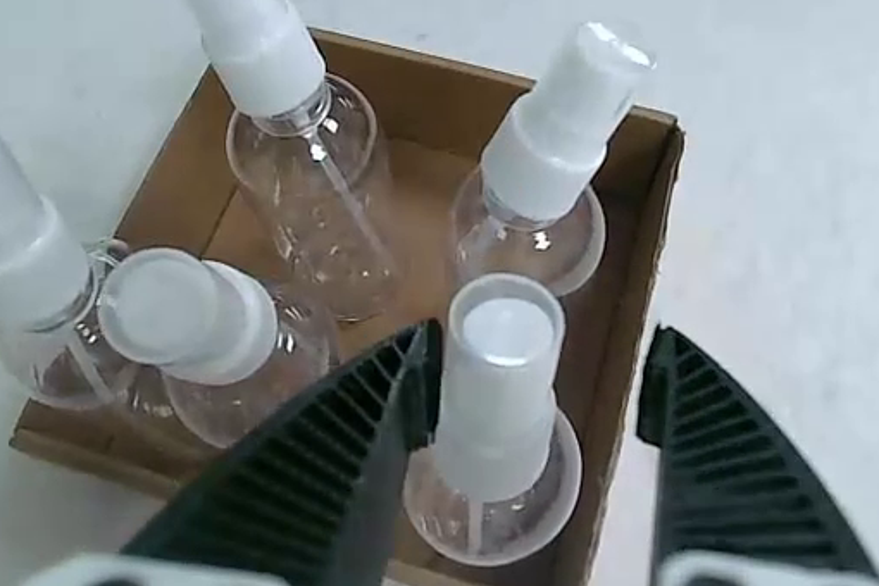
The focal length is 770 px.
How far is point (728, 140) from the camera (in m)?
0.31
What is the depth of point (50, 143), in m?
0.30
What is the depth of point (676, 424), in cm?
10.6
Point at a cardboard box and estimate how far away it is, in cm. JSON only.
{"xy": [440, 107], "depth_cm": 27.7}
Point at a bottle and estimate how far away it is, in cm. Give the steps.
Location: (307, 142)
Edge pixels: (228, 138), (344, 80)
Span in the image = √((344 − 228)² + (138 − 80)²) = 130 px
True span ≈ 3.3 cm
Distance from the camera = focal length × true span / span in the image = 770 × 3.3 / 130 = 19.5 cm
